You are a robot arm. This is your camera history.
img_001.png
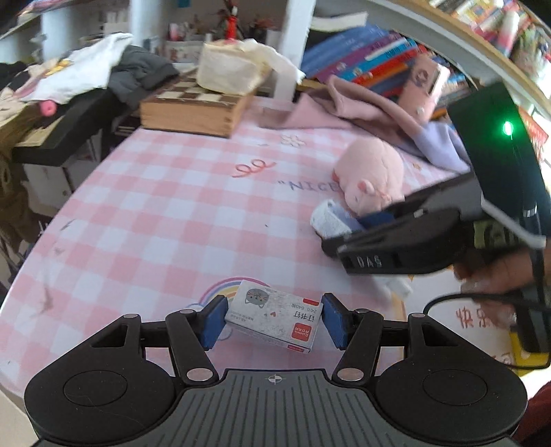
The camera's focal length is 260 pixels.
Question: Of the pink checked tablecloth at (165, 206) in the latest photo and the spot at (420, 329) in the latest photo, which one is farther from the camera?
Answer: pink checked tablecloth at (165, 206) in the latest photo

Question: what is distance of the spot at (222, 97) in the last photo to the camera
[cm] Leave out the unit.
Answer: 33

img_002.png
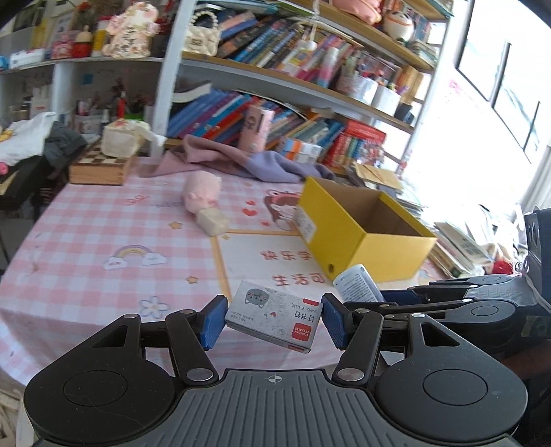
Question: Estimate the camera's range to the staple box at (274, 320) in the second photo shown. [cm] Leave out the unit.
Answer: 14

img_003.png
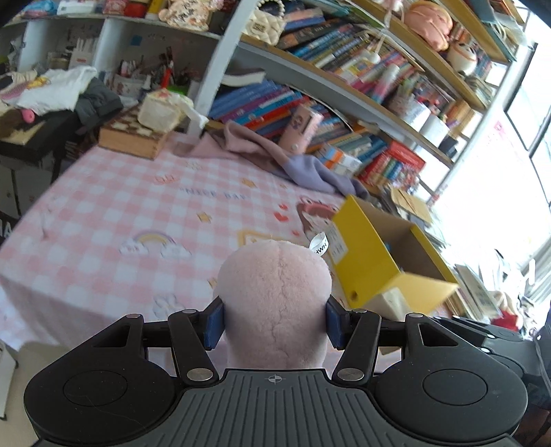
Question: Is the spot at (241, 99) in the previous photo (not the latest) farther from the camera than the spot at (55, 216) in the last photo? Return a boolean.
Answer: true

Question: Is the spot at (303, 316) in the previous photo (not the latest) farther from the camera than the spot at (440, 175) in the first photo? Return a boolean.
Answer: false

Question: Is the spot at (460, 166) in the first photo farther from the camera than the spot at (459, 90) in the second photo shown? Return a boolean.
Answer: false

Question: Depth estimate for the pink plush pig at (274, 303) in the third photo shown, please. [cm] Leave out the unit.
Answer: 12

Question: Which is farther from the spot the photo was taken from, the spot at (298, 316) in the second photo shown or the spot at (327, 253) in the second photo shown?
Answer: spot at (327, 253) in the second photo shown

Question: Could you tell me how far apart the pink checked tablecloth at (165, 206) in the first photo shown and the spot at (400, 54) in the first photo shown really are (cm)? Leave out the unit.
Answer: 59

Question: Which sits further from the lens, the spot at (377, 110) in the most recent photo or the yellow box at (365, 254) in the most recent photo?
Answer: spot at (377, 110) in the most recent photo

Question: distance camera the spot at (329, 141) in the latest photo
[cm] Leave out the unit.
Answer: 83

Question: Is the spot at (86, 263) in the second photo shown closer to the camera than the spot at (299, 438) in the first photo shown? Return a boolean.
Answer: false

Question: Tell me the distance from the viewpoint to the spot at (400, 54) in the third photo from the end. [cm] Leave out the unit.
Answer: 43

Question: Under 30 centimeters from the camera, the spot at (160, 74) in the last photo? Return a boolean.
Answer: false

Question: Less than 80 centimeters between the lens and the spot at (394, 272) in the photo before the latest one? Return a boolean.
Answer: true

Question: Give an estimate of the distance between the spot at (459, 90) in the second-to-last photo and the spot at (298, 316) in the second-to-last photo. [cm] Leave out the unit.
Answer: 182

